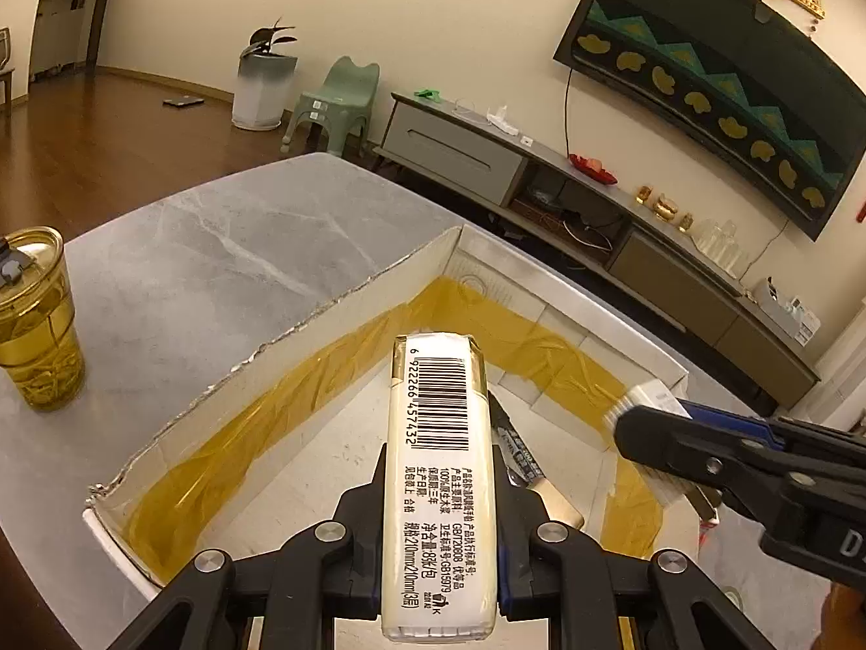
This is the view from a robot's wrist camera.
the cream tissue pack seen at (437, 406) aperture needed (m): 0.023
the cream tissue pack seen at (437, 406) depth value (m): 0.090
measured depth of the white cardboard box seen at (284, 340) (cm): 16.0
